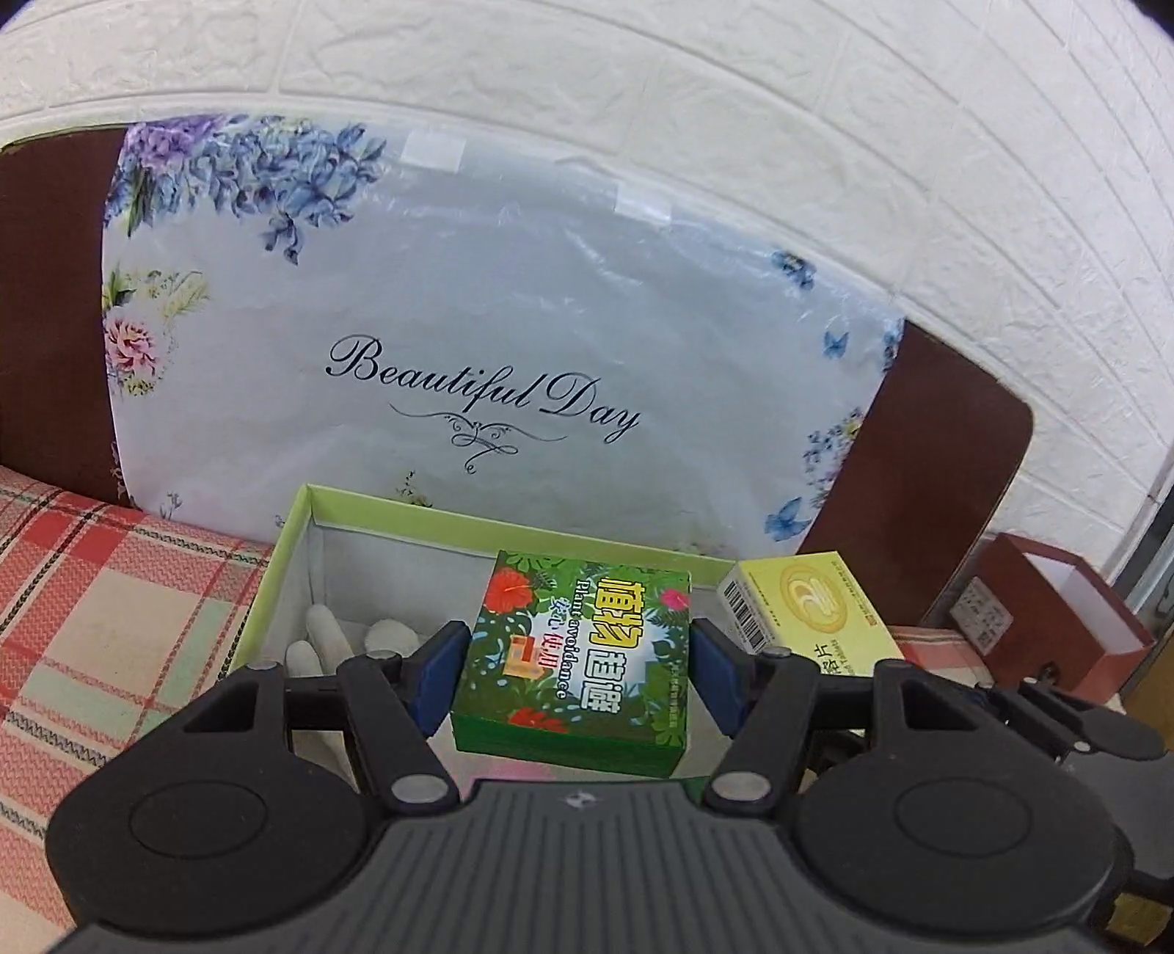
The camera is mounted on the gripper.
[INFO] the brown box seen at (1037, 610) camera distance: 367 mm
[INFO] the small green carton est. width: 56 mm
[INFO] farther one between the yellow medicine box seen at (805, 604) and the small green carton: the yellow medicine box
